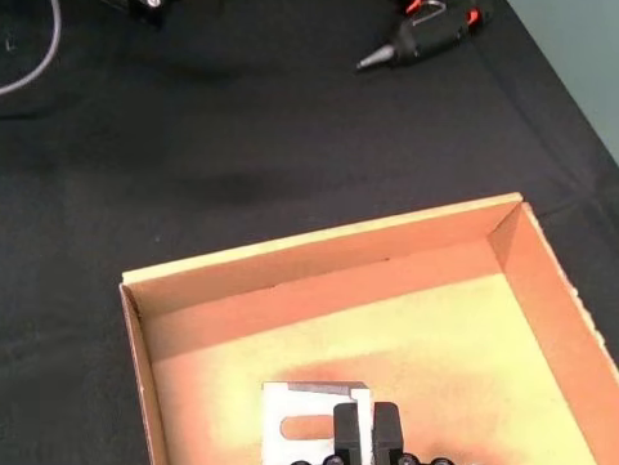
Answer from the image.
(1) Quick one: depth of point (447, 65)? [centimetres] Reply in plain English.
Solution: Roughly 35.2 cm from the viewpoint.
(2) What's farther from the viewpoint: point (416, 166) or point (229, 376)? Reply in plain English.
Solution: Point (416, 166), it's more distant.
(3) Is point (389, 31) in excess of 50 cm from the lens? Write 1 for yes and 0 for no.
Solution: 0
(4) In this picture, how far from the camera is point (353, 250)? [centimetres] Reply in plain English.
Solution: It's roughly 25.1 cm from the lens.
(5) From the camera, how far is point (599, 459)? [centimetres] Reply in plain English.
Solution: Depth: 24.1 cm.
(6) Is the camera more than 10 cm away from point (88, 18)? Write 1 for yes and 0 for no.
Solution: 1
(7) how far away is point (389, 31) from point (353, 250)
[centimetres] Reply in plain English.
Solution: Estimated: 18.5 cm.
